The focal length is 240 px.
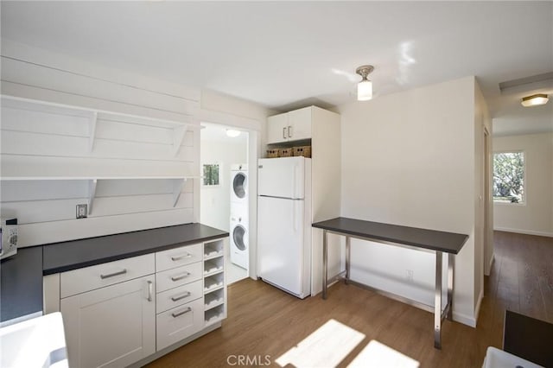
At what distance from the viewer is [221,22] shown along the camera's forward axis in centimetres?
143

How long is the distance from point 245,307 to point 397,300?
1.69 meters

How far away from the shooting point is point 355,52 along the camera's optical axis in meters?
1.77

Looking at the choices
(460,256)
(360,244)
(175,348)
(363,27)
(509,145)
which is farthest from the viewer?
(509,145)

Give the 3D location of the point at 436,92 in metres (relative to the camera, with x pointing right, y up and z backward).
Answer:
(1.64, 0.93, -2.40)

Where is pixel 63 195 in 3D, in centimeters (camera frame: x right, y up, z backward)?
(-166, -9, -183)

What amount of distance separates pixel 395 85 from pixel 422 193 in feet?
3.86

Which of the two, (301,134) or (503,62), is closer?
(503,62)

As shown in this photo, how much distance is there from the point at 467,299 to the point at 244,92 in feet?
10.1

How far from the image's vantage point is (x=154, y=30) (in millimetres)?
1513

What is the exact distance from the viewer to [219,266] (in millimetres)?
2150

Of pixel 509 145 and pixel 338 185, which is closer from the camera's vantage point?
pixel 338 185

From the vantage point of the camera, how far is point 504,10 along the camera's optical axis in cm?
132

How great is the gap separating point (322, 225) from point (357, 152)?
1078mm

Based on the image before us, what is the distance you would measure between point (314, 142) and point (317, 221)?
0.96 meters

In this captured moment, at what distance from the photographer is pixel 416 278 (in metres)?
2.58

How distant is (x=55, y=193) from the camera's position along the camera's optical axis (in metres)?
1.80

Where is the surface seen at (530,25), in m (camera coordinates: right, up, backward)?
(1.57, 0.98, -1.45)

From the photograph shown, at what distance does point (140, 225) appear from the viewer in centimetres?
220

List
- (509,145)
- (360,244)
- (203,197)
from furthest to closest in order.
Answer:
(509,145), (203,197), (360,244)

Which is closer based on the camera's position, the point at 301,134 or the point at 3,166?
the point at 3,166

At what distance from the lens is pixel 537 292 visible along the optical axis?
283 centimetres

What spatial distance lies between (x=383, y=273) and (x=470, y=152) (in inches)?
63.1
